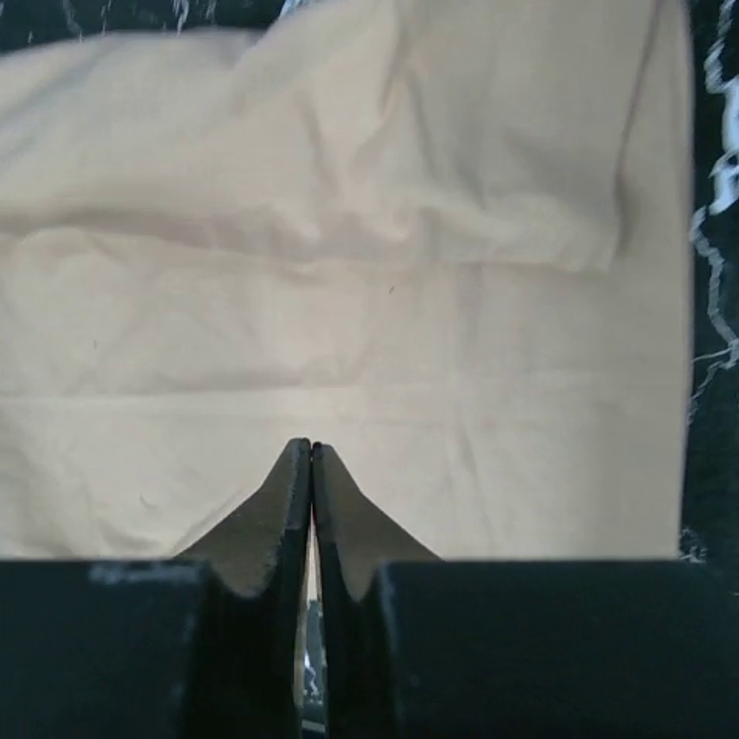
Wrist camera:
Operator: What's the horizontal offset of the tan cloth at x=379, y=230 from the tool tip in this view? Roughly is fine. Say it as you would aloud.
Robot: right thirty-five millimetres
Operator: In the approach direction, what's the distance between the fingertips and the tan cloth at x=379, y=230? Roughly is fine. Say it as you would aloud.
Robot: one hundred seventy-seven millimetres
